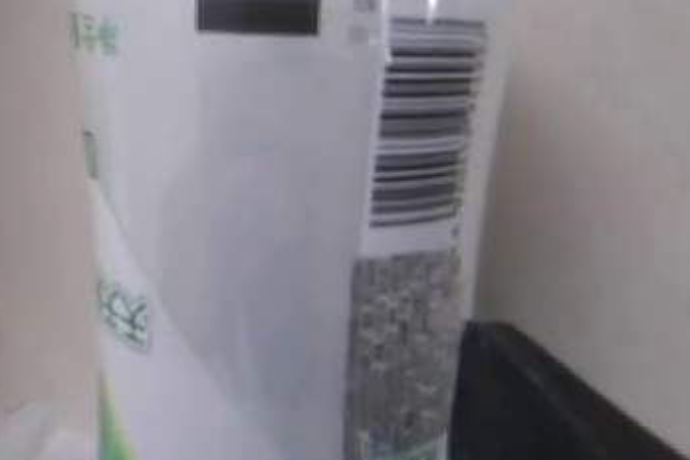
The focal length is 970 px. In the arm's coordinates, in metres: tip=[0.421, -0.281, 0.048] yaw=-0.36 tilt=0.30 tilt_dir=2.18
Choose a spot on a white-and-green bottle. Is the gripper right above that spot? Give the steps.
White-and-green bottle: at (280, 294)
Going straight down, the gripper lands at: (228, 372)
Gap right in the image ≈ 0.007 m
Gap up in the image ≈ 0.011 m
Image right, in the arm's axes = (cos(yaw), sin(yaw)) = (cos(-0.36), sin(-0.36)) = (0.936, -0.352)
Image up, in the arm's axes = (-sin(yaw), cos(yaw)) = (0.352, 0.936)
Move = gap right × image right + gap up × image up = 0.007 × (0.936, -0.352) + 0.011 × (0.352, 0.936) = (0.010, 0.008) m
Target = tip + move = (0.421, -0.281) + (0.010, 0.008) = (0.431, -0.273) m
Length of the move = √(0.010² + 0.008²) = 0.013 m
Lined up (within 0.02 m)? 0.013 < 0.02, so yes
